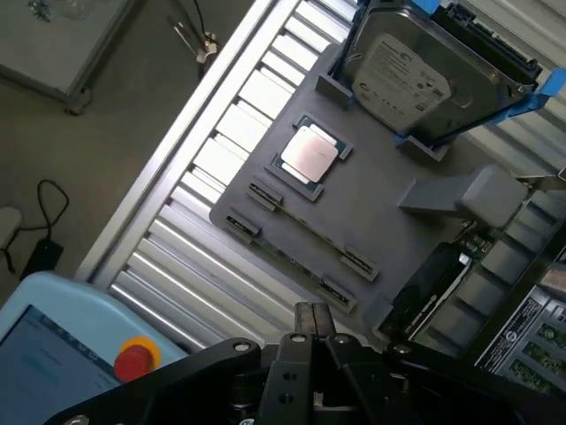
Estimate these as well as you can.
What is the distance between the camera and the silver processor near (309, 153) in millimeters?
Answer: 319 millimeters
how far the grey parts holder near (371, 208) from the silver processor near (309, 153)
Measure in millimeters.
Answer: 80 millimeters
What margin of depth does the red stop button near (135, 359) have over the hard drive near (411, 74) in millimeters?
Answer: 62 millimeters
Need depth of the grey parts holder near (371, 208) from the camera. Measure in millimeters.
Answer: 334 millimeters
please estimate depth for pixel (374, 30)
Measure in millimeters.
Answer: 212 millimeters
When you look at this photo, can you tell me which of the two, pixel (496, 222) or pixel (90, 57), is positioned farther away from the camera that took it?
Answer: pixel (90, 57)
